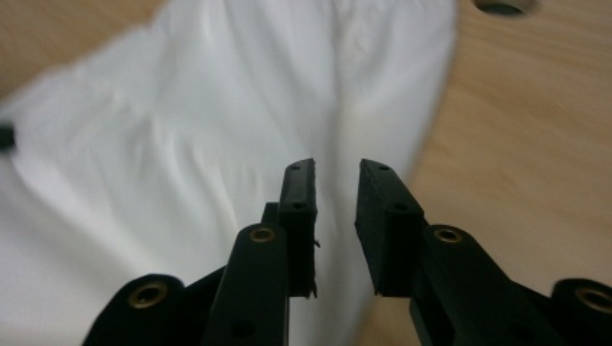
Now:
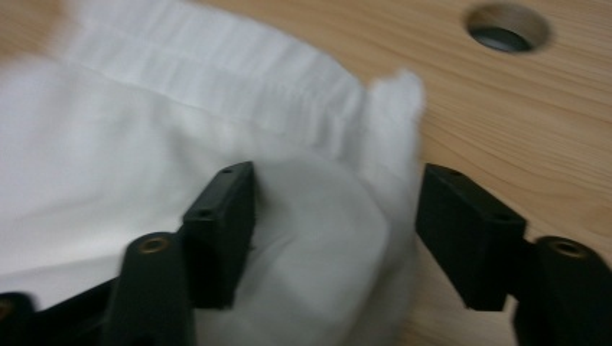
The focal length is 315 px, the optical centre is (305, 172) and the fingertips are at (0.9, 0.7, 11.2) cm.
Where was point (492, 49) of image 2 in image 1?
[494, 16]
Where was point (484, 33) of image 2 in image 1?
[491, 8]
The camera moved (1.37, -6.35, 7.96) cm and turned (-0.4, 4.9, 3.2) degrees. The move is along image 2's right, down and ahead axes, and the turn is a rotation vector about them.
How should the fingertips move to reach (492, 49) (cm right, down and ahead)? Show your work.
Same point in image 1: (494, 16)
Lens distortion: small
Without the rotation = (494, 16) rotated by (0.4, -4.9, -3.2) degrees = (451, 11)
Parallax in x = 451 - 492 = -41 px
Pixels from centre = 451 - 305 = 146 px
Depth = (focal length · move right - pixels from centre · move ahead) / parallax = (315 · 1.37 - 146 · 7.96) / (-41) = (431.55 - 1162.16) / (-41) = -730.61 / (-41) = 17.8 cm
Right of the camera = (x - centre x) · depth / focal length = (492 - 305) · 17.8 / 315 = 10.6 cm
Down from the camera = (y - centre y) · depth / focal length = (49 - 172) · 17.8 / 315 = -7.0 cm
Offset = (right, down, depth) - fingertips = (10.6, -7.0, 17.8) - (0.9, 0.7, 11.2) = (9.7, -7.7, 6.6) cm
Would the fingertips close on that exact spot? no
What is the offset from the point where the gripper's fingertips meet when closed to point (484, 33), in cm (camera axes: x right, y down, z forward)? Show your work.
Same point in image 1: (491, 8)
Lens distortion: small
Without the rotation = (491, 8) rotated by (0.4, -4.9, -3.2) degrees = (448, 3)
Parallax in x = 448 - 484 = -36 px
Pixels from centre = 448 - 305 = 143 px
Depth = (focal length · move right - pixels from centre · move ahead) / parallax = (315 · 1.37 - 143 · 7.96) / (-36) = (431.55 - 1138.28) / (-36) = -706.73 / (-36) = 19.6 cm
Right of the camera = (x - centre x) · depth / focal length = (484 - 305) · 19.6 / 315 = 11.1 cm
Down from the camera = (y - centre y) · depth / focal length = (33 - 172) · 19.6 / 315 = -8.6 cm
Offset = (right, down, depth) - fingertips = (11.1, -8.6, 19.6) - (0.9, 0.7, 11.2) = (10.2, -9.3, 8.4) cm
Would the fingertips close on that exact spot? no
